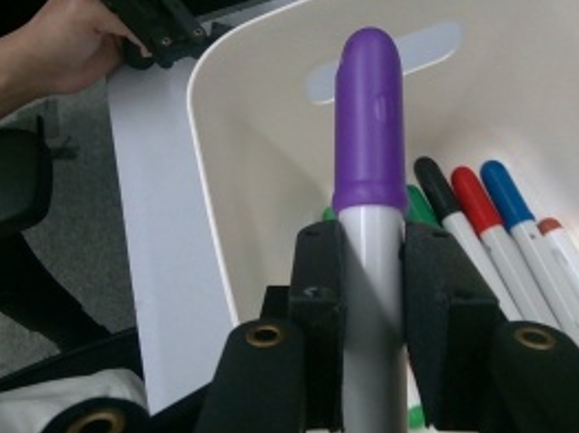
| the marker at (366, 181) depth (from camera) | 0.105 metres. |
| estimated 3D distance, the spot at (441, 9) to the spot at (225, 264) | 0.158 metres. |
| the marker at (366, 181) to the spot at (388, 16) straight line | 0.139 metres. |
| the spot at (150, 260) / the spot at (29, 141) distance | 0.135 metres. |
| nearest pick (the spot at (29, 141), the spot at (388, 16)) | The spot at (388, 16). |
